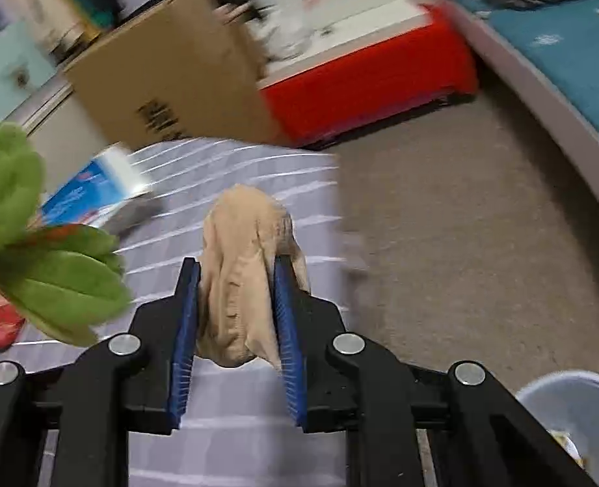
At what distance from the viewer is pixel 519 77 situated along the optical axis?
0.852 m

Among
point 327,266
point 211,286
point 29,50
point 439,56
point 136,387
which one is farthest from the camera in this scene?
point 439,56

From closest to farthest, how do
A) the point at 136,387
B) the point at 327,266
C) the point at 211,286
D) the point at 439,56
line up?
the point at 136,387 < the point at 211,286 < the point at 327,266 < the point at 439,56

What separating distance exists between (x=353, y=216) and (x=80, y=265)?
3.874 ft

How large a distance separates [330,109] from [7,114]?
1.115 meters

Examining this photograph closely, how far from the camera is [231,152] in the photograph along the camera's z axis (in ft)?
1.251

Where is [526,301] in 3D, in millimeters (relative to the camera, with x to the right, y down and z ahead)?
(546, 160, 848)

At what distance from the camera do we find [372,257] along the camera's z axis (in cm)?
115.1

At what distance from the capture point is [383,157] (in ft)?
4.677

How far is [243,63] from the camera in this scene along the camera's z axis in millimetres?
1236

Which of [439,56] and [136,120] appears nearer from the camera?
[136,120]

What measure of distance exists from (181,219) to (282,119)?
4.002 ft

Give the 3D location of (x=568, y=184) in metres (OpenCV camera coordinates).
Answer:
(0.799, -0.125, 0.977)

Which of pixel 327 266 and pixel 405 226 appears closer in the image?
pixel 327 266

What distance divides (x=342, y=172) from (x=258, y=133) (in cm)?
39.1

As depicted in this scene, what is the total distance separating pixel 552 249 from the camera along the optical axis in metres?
0.892

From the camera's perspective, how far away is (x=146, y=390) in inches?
2.71

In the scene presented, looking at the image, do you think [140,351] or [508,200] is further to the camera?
[508,200]

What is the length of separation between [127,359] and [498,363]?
0.899 meters

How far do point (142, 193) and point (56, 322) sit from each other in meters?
0.225

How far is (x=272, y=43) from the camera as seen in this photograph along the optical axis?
137.8 cm

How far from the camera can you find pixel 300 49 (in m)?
1.400

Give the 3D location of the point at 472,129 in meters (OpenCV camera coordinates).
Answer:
(0.636, -0.376, 1.311)
